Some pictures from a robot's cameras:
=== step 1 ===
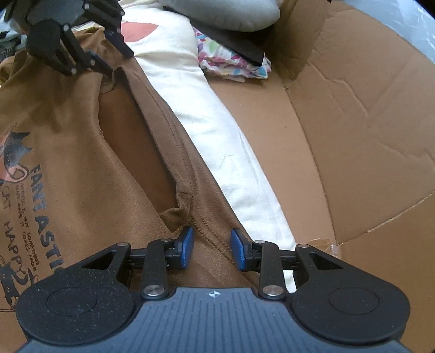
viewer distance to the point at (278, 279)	2.4 in
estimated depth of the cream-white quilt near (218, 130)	8.0 in
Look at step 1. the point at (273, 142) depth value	10.0 in
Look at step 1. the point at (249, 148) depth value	8.9 in
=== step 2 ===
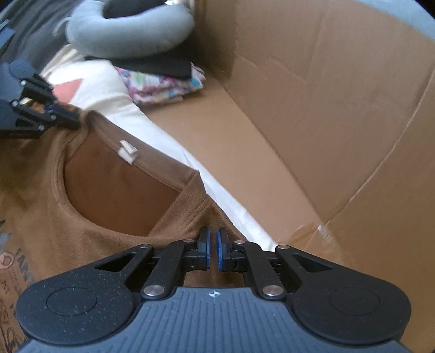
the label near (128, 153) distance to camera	7.6 in
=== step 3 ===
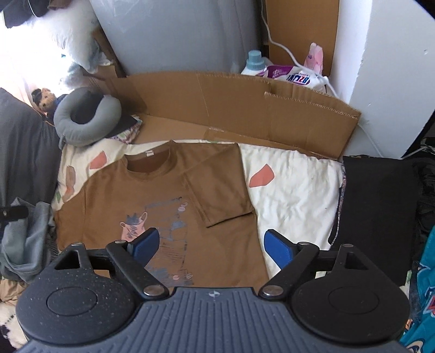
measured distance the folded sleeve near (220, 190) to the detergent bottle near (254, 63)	14.5 in
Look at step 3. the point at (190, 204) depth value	21.4 in
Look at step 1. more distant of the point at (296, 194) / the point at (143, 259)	the point at (296, 194)
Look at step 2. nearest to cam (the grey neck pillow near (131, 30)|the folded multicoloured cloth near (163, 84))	the grey neck pillow
